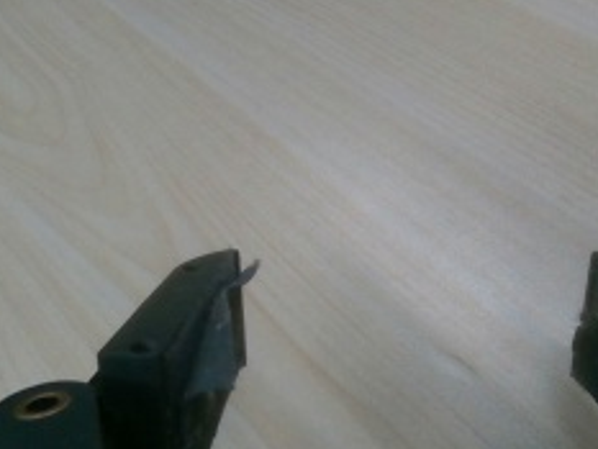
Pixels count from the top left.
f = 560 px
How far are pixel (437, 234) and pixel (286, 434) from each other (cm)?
about 6.1cm
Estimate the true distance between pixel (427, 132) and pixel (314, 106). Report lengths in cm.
about 3.7cm
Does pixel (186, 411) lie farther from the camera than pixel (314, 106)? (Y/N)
N
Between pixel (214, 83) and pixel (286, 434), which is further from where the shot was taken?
pixel (214, 83)
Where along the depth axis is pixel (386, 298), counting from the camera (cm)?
about 13.6cm
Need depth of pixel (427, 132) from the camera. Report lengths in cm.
about 15.6cm
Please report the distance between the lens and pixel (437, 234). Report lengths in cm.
about 14.0cm
